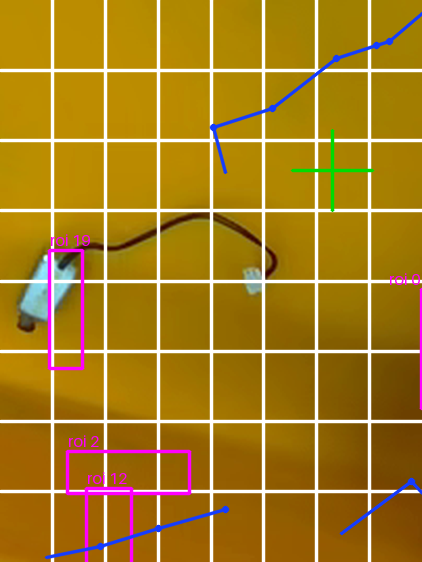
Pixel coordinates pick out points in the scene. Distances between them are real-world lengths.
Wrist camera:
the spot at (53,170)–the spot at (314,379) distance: 4 in
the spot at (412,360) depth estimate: 10 in
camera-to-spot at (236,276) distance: 10 in
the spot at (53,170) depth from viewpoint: 9 in
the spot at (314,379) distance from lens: 11 in
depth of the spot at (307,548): 10 in
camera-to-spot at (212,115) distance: 9 in
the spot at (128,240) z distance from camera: 9 in
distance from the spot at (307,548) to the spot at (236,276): 3 in
